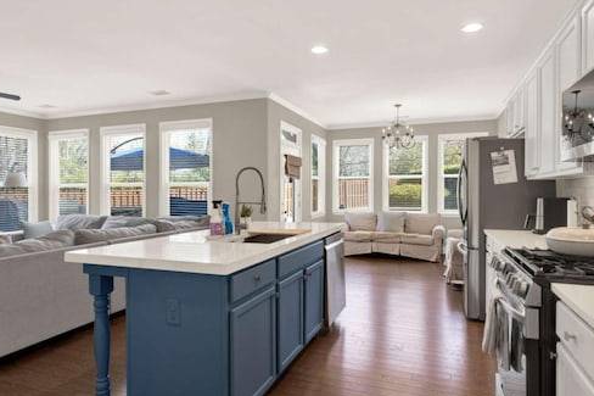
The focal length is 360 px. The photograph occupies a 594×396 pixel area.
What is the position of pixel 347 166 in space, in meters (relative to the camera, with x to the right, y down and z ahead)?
(1.12, -0.70, 7.88)

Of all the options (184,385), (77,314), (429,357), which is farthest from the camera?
(77,314)

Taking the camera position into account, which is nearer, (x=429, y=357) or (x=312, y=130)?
(x=429, y=357)

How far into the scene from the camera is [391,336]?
316cm

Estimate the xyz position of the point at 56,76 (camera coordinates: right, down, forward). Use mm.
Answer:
(-2943, -1500, 4556)

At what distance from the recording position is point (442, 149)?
7.04 metres

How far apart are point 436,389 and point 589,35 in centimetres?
244

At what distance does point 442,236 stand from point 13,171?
24.7ft

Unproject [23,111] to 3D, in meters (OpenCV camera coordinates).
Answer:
(-4.70, -1.50, 6.44)

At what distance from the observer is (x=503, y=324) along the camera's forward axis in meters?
1.72

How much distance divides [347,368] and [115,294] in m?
2.42

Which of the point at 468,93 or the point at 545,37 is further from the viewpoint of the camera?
the point at 468,93

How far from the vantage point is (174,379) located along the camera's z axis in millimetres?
1870

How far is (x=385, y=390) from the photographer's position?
91.9 inches

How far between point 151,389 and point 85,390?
2.59 feet

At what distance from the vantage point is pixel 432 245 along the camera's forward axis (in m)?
6.27

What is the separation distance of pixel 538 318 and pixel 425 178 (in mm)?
6073

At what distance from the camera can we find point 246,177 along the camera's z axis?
17.7 feet

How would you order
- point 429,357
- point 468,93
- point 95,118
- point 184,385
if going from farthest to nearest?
point 95,118
point 468,93
point 429,357
point 184,385

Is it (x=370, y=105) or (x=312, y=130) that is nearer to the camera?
(x=370, y=105)

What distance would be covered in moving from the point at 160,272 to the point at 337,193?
630 centimetres

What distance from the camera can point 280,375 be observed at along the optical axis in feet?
8.25

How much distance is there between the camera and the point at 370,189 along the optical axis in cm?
769
